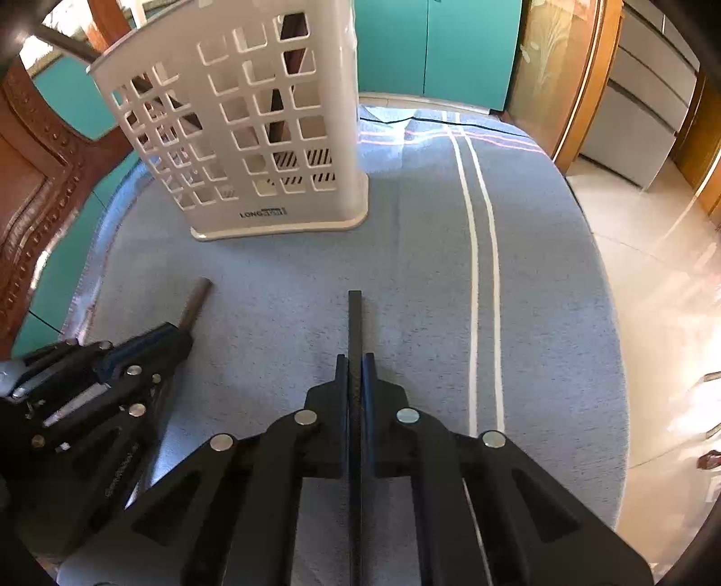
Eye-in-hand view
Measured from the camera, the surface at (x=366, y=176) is twenty centimetres away.
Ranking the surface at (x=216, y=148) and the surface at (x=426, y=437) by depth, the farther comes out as the surface at (x=216, y=148).
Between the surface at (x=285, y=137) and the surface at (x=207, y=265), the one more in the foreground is the surface at (x=285, y=137).
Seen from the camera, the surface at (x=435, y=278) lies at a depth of fifteen centimetres.
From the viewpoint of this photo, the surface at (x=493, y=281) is fifteen centimetres away.
